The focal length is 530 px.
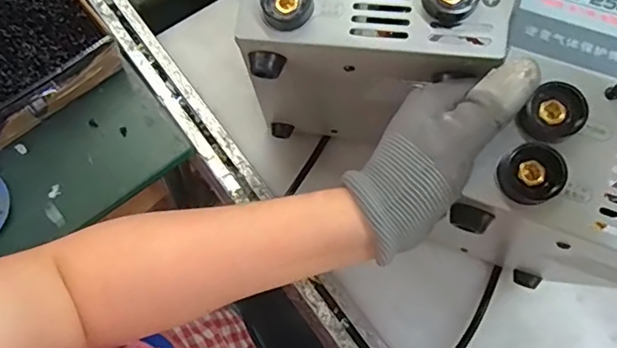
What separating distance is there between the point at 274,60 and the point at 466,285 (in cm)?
34.2

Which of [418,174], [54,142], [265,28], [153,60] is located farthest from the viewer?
[153,60]

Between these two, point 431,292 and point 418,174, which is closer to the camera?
point 418,174

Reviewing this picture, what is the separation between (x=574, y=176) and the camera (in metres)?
0.301

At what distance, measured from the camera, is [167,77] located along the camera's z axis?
0.600 metres

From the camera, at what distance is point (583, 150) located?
11.95 inches

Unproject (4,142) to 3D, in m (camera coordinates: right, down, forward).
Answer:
(-0.317, -0.033, 0.513)

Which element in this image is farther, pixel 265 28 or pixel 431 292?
pixel 431 292

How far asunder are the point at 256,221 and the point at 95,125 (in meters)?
0.321

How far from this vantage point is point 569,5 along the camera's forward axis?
338 millimetres

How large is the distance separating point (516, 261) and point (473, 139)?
1.002ft

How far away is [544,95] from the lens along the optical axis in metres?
0.303

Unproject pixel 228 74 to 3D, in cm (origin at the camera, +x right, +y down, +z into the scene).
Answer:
(-9.6, -11.7, 61.7)

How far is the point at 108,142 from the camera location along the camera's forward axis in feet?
1.788

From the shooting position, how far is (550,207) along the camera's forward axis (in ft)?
0.980

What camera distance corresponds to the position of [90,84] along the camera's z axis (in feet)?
1.783

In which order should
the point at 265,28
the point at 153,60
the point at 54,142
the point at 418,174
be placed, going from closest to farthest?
the point at 418,174, the point at 265,28, the point at 54,142, the point at 153,60

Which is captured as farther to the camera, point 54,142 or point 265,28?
point 54,142

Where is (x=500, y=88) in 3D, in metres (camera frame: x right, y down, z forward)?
(0.099, -0.045, 0.291)

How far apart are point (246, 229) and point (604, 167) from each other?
0.197m

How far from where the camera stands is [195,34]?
62.1 centimetres

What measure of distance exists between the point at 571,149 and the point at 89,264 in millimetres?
285

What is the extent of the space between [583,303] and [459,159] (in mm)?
386
